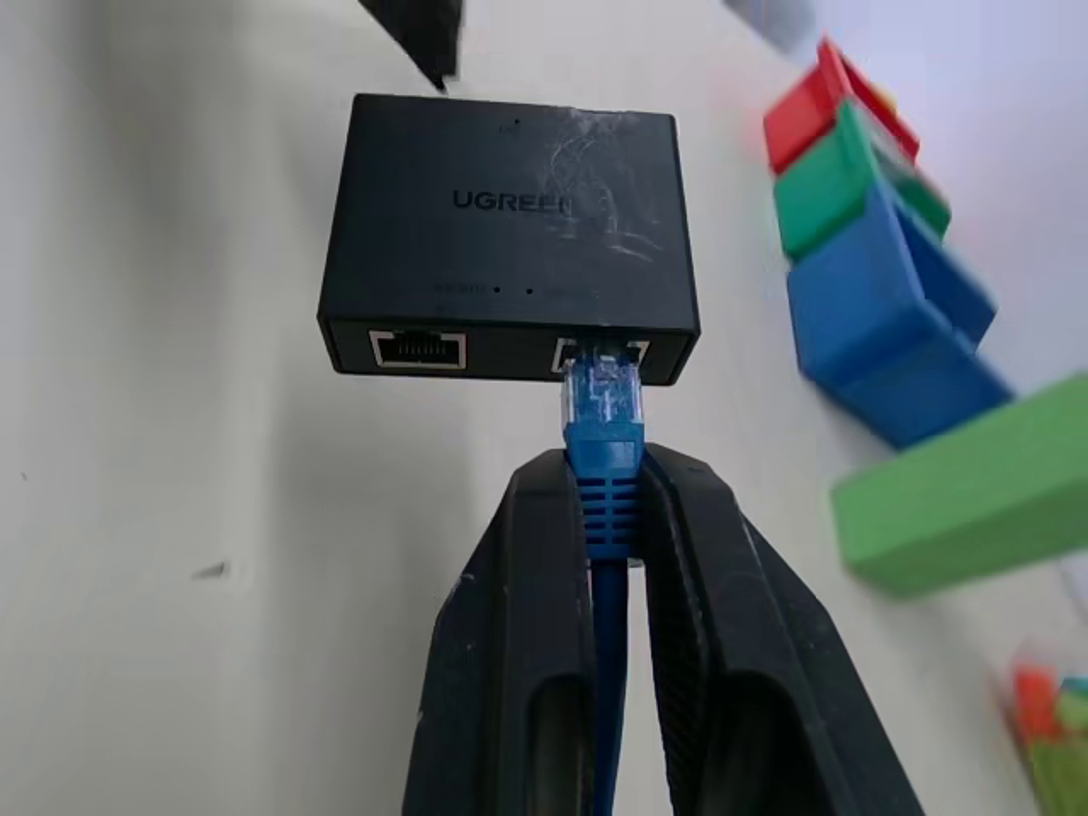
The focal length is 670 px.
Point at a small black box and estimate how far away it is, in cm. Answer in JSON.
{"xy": [507, 233], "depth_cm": 10.7}
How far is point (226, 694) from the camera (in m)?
0.141
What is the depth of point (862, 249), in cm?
41.5
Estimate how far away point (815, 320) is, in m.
0.414
